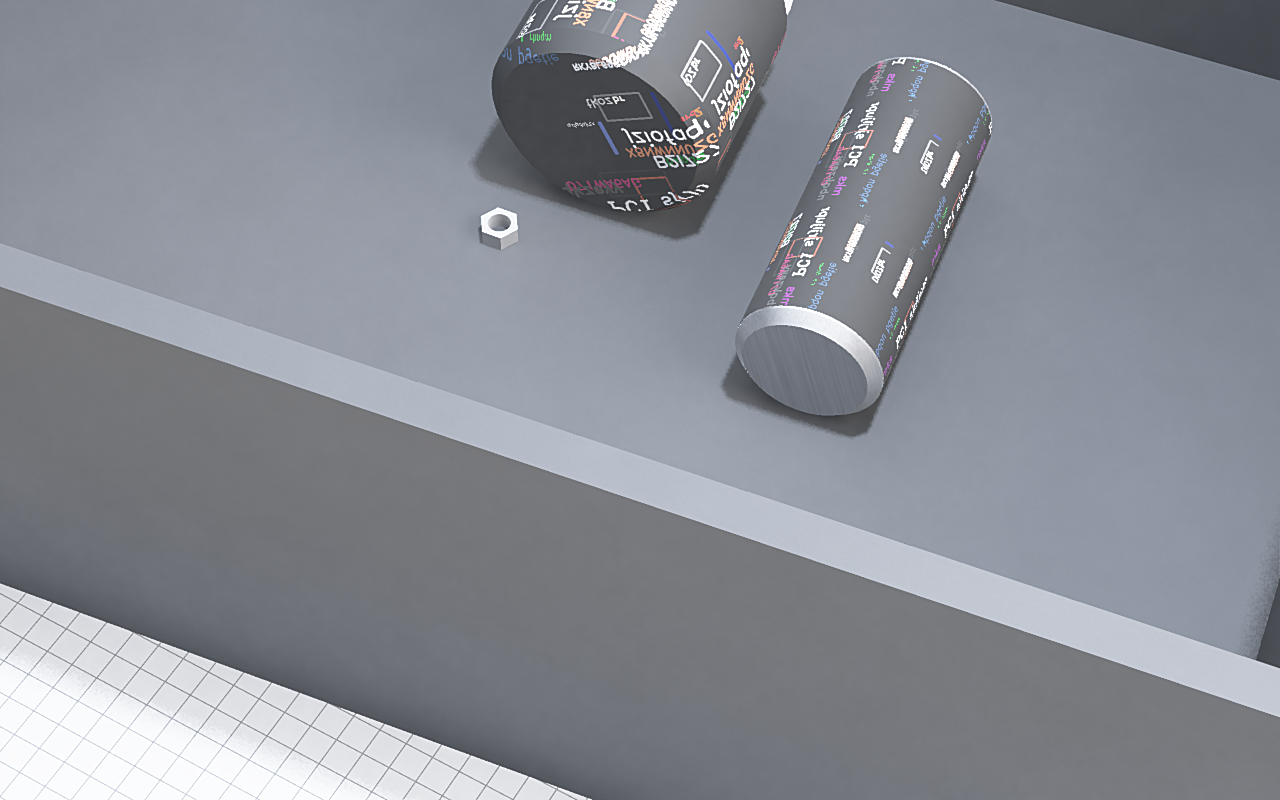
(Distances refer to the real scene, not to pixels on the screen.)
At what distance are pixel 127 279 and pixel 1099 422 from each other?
34.9cm

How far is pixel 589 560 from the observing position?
2.227 feet

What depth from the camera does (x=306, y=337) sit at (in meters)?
0.891

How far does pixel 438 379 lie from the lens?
88.1 cm

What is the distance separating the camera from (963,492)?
2.806 feet

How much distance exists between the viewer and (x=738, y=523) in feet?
2.113

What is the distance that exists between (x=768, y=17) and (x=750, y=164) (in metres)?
0.062

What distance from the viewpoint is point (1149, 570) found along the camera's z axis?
0.837 meters

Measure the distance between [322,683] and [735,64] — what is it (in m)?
0.263

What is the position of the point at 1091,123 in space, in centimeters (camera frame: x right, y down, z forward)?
(17.2, -10.5, 95.9)

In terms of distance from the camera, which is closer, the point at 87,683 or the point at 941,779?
the point at 941,779

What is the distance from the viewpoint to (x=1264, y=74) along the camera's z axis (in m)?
0.975

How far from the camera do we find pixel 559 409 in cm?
87.4

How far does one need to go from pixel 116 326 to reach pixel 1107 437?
35.8cm

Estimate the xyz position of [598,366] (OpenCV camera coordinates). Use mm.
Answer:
(-15, -12, 886)

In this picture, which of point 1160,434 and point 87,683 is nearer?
point 87,683

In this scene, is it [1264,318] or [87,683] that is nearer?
[87,683]

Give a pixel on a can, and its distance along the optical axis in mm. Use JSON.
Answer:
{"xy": [865, 238], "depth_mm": 854}
